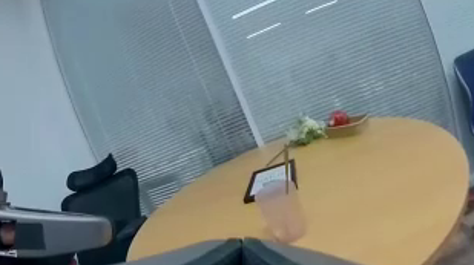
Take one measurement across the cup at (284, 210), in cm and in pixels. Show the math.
Physical size ≈ 7.1 cm
Endpoints: (264, 220), (300, 203)
Size in the image = √((300 - 264)² + (220 - 203)²) = 40 px
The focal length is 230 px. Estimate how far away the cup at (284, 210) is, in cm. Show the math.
Depth = focal length × physical size / size in the image = 230 × 7.1 / 40 = 40.8 cm
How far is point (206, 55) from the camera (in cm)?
120.9
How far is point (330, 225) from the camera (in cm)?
39.0
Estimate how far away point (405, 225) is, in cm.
30.0
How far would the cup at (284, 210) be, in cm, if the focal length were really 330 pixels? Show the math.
Depth = focal length × physical size / size in the image = 330 × 7.1 / 40 = 58.6 cm
